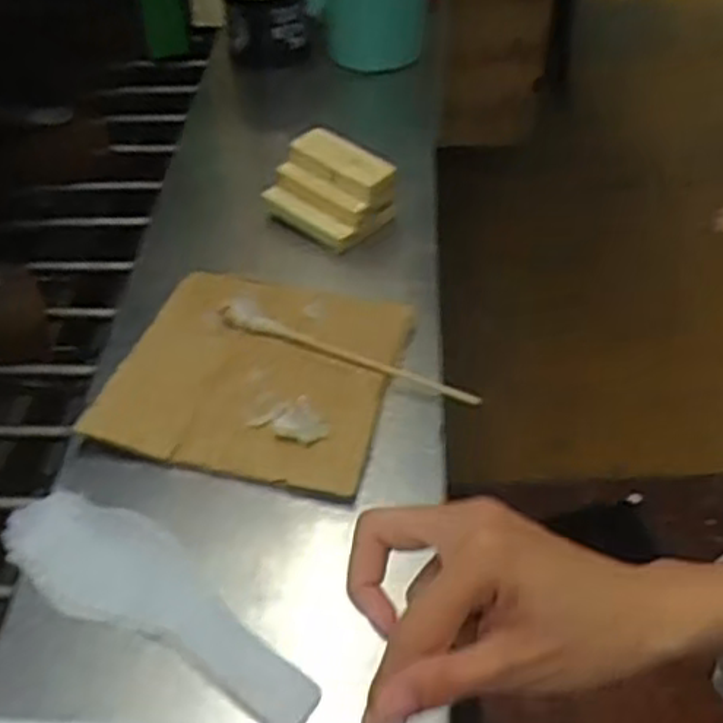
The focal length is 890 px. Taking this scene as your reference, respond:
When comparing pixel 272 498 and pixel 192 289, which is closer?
pixel 272 498

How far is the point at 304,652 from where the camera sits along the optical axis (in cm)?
45.2

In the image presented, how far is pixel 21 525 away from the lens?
516 millimetres

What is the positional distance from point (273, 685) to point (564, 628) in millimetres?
175

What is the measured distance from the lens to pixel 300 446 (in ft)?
1.803

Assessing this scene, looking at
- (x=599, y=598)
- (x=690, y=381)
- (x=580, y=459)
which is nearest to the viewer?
(x=599, y=598)

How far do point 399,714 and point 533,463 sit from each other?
4.222 feet

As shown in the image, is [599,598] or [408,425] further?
[408,425]

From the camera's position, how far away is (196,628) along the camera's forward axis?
0.468 metres

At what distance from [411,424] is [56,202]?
0.505 metres

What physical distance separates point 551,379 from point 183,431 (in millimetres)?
1373

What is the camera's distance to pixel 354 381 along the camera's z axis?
59.0 centimetres

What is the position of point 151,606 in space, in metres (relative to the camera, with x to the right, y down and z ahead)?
(-0.113, 0.131, 0.474)

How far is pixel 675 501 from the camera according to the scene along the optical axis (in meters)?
0.796

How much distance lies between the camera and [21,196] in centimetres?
88.9

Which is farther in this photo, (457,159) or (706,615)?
(457,159)

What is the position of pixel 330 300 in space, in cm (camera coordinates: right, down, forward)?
(-2.2, -4.4, 64.2)

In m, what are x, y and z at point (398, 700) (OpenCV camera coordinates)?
(0.014, 0.126, 0.326)

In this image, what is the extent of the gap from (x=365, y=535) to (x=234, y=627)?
0.445 feet

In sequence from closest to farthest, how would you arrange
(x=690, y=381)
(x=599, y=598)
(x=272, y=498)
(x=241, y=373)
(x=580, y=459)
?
1. (x=599, y=598)
2. (x=272, y=498)
3. (x=241, y=373)
4. (x=580, y=459)
5. (x=690, y=381)

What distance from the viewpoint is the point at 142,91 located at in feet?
3.307

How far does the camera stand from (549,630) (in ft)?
1.093

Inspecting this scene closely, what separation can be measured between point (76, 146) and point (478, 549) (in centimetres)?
69.9
